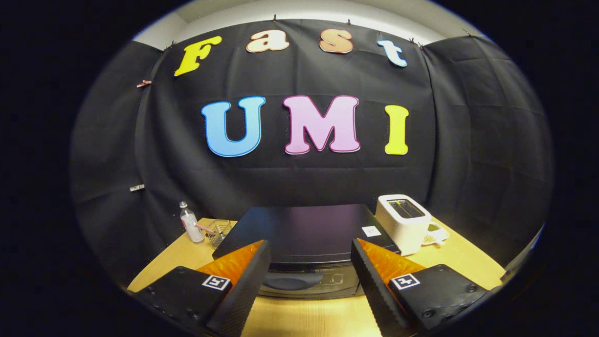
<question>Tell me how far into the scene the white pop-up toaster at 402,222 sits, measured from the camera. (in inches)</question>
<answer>13.5 inches</answer>
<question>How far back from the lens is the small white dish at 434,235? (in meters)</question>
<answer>0.373 meters</answer>
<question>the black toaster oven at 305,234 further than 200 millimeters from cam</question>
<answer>Yes</answer>
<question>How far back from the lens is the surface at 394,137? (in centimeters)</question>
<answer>77.1 centimeters</answer>
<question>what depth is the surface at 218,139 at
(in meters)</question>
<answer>0.732 meters</answer>
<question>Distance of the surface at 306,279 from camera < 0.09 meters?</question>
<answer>No</answer>
